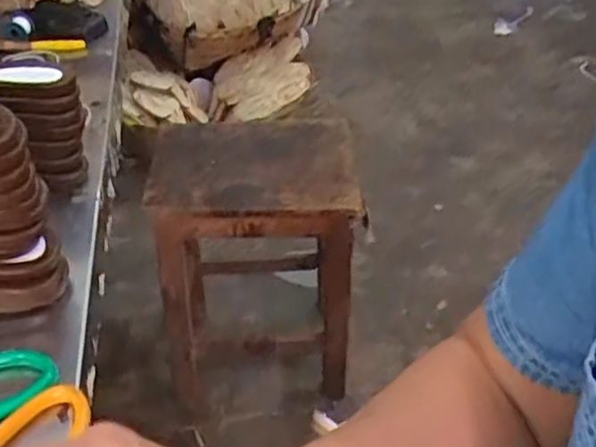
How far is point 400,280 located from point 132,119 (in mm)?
717

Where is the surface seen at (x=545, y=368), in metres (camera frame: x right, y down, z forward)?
(0.116, 0.068, 0.331)

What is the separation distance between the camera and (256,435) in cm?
118.6

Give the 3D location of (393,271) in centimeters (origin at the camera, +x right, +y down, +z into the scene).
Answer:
(21.3, 10.9, 158.0)

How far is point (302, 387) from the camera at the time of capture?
1288 millimetres

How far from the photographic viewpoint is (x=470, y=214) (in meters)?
1.718

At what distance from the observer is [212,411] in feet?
4.071

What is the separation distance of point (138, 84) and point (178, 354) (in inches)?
25.94

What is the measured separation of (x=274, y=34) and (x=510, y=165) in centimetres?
69.9

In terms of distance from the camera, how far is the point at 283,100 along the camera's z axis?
1758 millimetres

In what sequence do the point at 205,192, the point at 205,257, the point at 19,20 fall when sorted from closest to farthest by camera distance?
the point at 19,20 < the point at 205,192 < the point at 205,257

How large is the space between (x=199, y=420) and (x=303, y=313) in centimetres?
36.8

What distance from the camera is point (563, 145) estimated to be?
74.64 inches

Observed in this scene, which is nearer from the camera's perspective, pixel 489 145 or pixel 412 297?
pixel 412 297

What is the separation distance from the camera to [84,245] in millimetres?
592

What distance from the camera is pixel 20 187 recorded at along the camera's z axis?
419 mm

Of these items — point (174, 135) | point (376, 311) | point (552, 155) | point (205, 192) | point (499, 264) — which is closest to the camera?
point (205, 192)

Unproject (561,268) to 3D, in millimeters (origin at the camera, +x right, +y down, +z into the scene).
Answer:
(114, 20, 311)

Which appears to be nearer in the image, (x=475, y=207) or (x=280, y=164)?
(x=280, y=164)

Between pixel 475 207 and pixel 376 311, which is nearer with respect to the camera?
pixel 376 311

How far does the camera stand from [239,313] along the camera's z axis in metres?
1.432

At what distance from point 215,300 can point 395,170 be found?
25.59 inches

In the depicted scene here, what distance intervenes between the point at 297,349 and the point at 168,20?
781 mm
